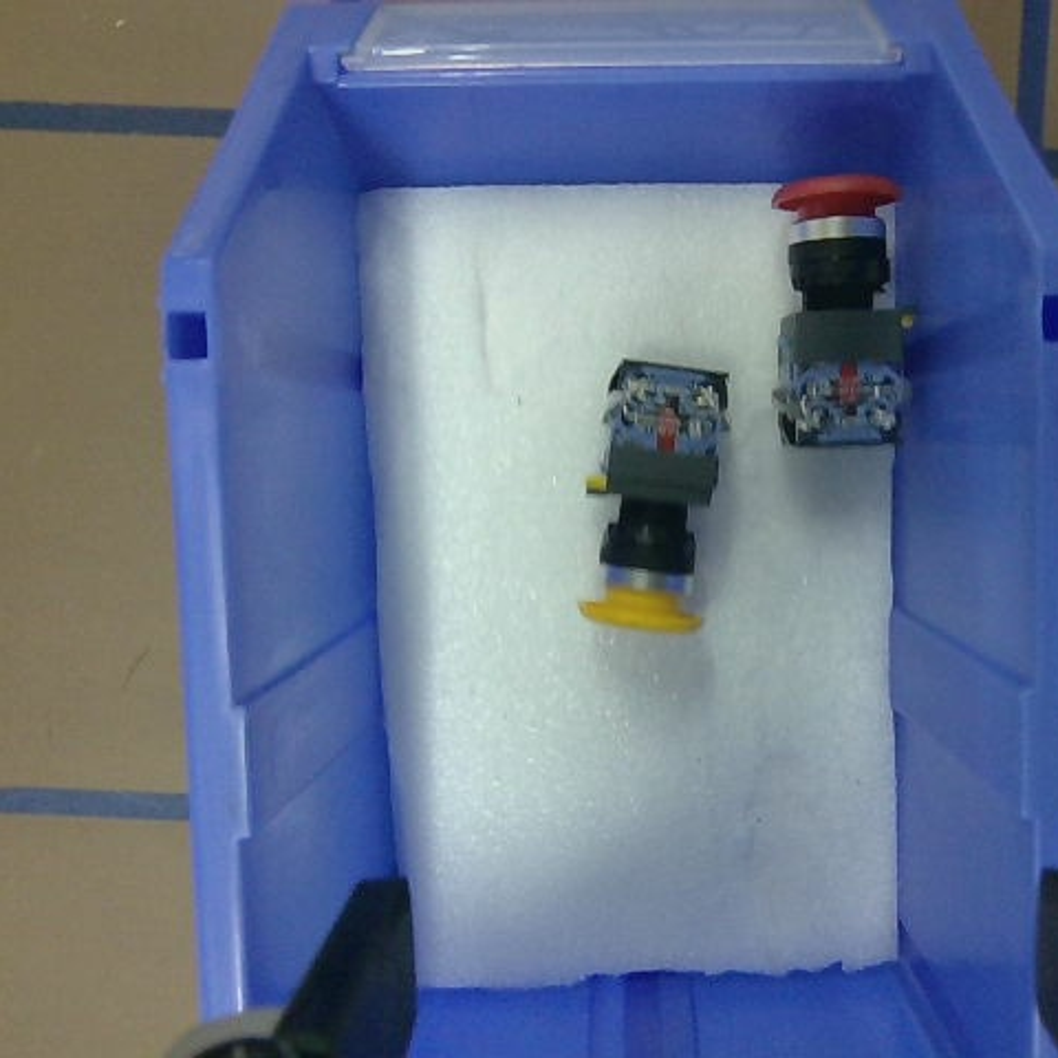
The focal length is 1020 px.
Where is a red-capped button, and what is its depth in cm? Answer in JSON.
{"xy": [854, 192], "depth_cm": 30.1}
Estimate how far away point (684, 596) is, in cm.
31.6
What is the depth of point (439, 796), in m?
0.319
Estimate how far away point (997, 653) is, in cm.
25.5
